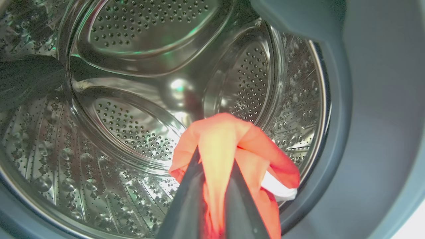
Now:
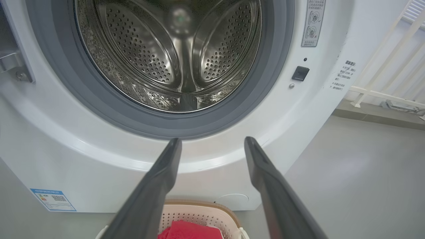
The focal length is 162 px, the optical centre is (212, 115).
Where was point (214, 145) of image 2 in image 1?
out of view
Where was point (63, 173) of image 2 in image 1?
out of view
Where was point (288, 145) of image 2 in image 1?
out of view
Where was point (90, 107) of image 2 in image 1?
out of view
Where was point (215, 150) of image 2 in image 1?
out of view
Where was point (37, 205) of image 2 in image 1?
out of view
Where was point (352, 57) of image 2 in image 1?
out of view
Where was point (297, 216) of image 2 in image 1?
on the gripper
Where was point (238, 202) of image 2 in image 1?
out of view
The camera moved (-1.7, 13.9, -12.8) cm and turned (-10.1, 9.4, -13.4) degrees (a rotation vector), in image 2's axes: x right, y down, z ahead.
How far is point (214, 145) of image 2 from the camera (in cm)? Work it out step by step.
Same point in image 1: out of view, so can't triangulate
Depth by eye ≈ 32.7 cm
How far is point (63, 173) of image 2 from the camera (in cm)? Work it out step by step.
Same point in image 1: out of view, so can't triangulate
Depth by eye ≈ 29.9 cm
